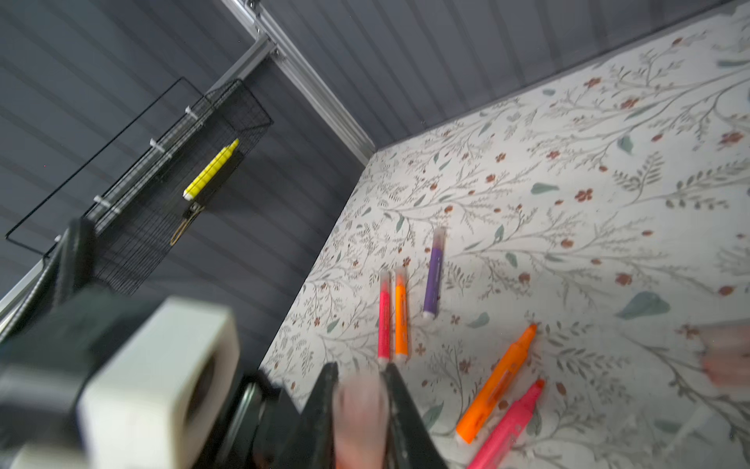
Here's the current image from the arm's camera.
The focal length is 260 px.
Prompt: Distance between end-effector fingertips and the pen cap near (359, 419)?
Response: 0.9 in

